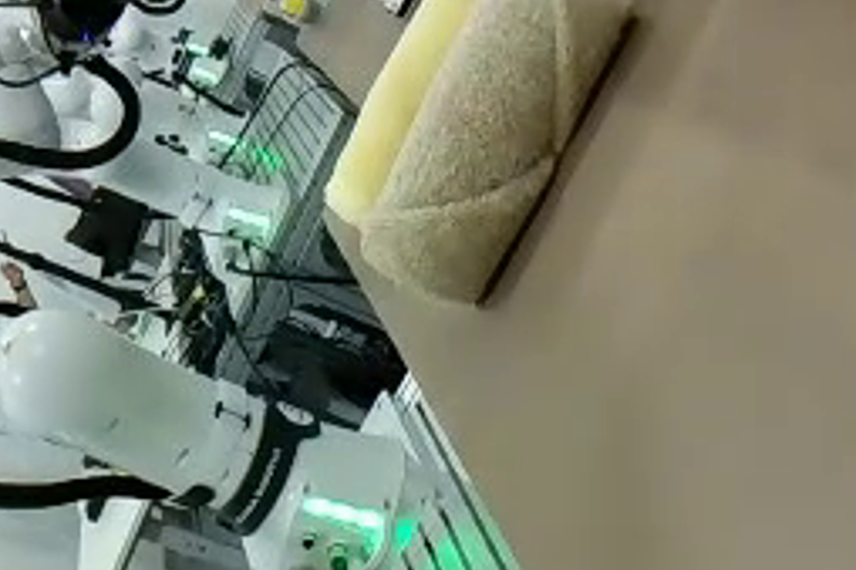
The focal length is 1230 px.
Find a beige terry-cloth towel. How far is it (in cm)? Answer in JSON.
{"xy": [527, 62], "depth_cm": 69.6}
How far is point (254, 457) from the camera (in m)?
1.086
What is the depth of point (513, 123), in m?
0.708
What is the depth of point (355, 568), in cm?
110.5
